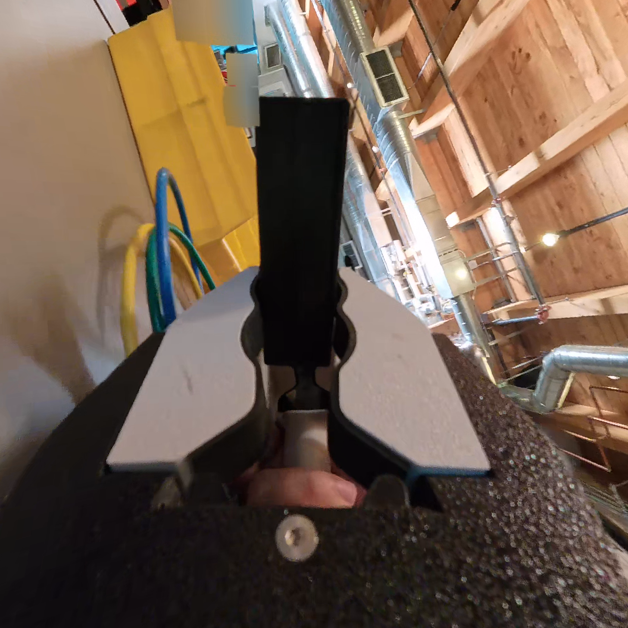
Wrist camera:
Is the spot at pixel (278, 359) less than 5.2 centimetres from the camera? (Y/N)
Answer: N
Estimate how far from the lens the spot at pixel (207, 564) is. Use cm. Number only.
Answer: 4.7
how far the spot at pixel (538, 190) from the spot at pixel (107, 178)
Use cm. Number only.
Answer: 395.5
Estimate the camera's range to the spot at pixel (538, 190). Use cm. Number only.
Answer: 330.6
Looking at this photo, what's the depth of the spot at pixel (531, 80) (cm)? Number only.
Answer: 293.1
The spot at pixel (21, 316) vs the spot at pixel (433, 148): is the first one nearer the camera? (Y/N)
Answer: Y
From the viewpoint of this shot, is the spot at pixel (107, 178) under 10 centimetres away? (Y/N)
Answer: N
